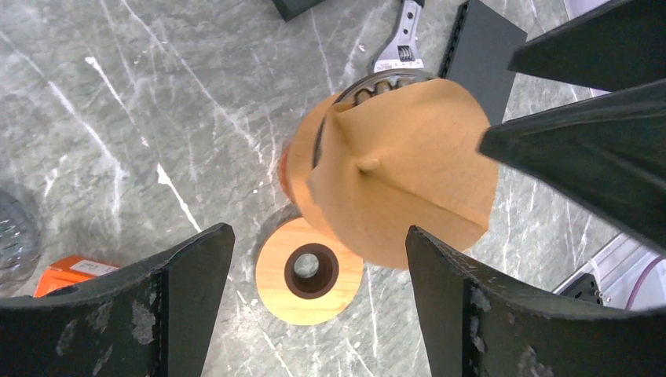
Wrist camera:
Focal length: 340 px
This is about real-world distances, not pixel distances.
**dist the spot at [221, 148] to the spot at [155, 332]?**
The distance is about 288 mm.

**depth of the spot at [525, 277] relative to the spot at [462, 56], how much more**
The spot at [525, 277] is farther by 89 mm.

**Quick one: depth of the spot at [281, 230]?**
The depth is 354 mm.

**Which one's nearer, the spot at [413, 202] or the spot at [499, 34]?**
Closer: the spot at [413, 202]

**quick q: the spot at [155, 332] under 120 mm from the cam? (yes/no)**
Yes.

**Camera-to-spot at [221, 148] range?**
The camera is 353 mm from the spot at [221, 148].

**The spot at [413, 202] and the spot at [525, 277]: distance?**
Somewhere around 402 mm.

